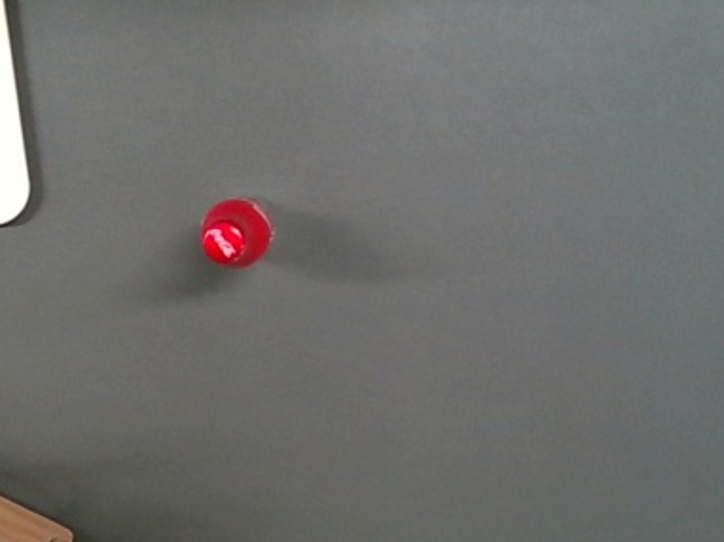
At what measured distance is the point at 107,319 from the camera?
0.656 metres

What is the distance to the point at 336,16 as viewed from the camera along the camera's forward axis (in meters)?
0.645

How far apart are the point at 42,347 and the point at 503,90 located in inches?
18.86

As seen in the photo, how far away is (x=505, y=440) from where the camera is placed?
0.706 m

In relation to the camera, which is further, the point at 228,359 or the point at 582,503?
the point at 582,503

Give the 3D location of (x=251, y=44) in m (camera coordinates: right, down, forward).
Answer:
(-0.098, -0.196, 0.641)

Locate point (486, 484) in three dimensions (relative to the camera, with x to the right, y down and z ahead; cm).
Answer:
(11.9, 20.7, 71.0)

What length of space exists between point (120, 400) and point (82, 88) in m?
0.287

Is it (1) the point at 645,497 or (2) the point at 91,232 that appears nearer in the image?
(2) the point at 91,232

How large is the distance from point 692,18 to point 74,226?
57.3cm

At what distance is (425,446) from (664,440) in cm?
22.9

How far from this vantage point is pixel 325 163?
0.659m

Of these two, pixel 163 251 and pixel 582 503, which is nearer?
pixel 163 251

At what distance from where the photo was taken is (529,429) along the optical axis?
707mm

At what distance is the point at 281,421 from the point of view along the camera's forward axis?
2.243ft

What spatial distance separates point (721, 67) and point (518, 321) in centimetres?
28.1

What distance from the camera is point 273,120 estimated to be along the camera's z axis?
2.134ft

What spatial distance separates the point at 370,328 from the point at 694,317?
301 mm

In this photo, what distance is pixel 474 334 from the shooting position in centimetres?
69.0

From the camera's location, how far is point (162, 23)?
631mm

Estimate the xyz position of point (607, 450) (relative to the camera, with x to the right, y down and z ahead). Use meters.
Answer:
(0.234, 0.173, 0.717)
